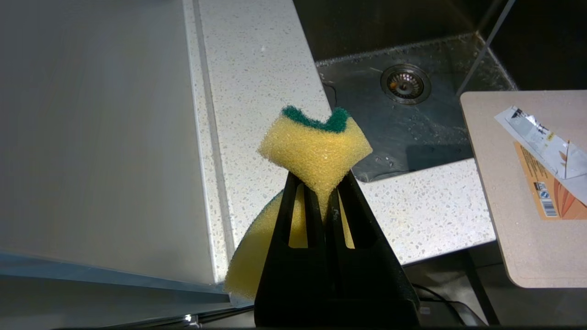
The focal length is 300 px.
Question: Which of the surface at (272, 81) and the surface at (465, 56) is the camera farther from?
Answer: surface at (465, 56)

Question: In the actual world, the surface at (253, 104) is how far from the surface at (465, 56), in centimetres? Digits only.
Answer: 60.4

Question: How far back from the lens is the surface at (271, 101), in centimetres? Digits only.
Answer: 39.9

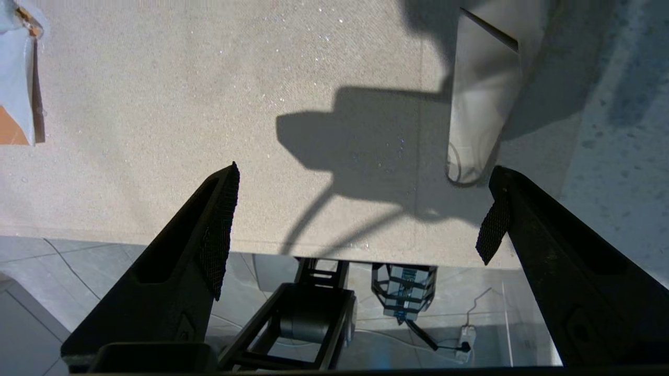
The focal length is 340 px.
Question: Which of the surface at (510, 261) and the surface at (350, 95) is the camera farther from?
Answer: surface at (510, 261)

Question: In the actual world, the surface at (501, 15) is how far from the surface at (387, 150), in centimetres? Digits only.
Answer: 6.3

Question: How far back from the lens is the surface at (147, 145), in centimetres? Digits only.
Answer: 16.6

